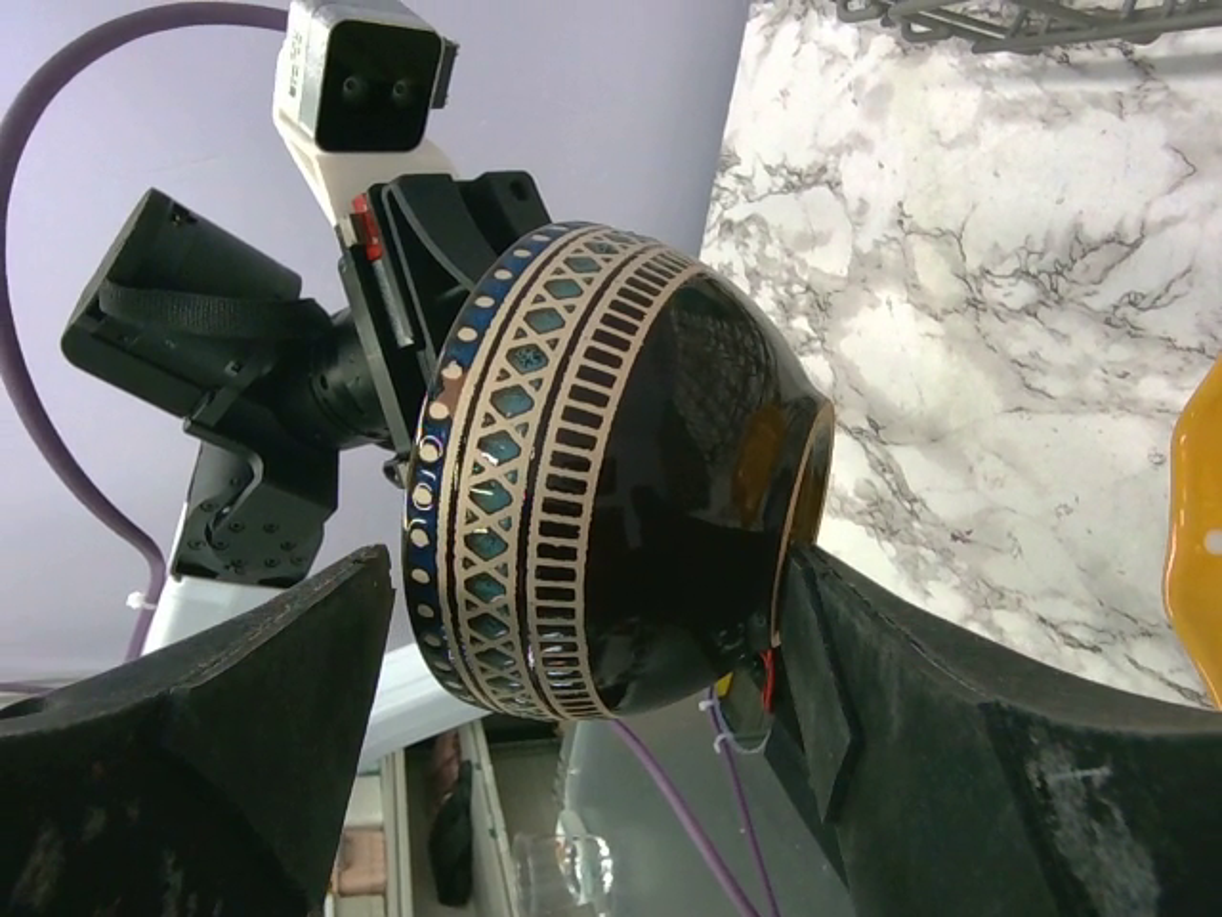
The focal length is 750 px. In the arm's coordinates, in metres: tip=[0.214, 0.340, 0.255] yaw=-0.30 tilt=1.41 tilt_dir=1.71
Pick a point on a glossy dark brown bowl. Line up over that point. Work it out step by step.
Glossy dark brown bowl: at (617, 472)
Going straight down, the gripper lands at: (1212, 576)
Error right in the image ~ 0.029 m, after correcting for the viewing angle (in raw pixels, the point is left of the landing spot)
Error up in the image ~ 0.011 m
Image right, in the arm's axes = (cos(yaw), sin(yaw)) = (cos(-0.30), sin(-0.30)) = (0.955, -0.296)
Image up, in the arm's axes = (-sin(yaw), cos(yaw)) = (0.296, 0.955)
Move = error right * image right + error up * image up = 0.029 * (0.955, -0.296) + 0.011 * (0.296, 0.955) = (0.031, 0.002) m
New position = tip + move = (0.214, 0.340) + (0.031, 0.002) = (0.245, 0.342) m
Length of the move = sqrt(0.031**2 + 0.002**2) = 0.031 m
Already lined up (within 0.02 m)? 0.031 >= 0.02, so no
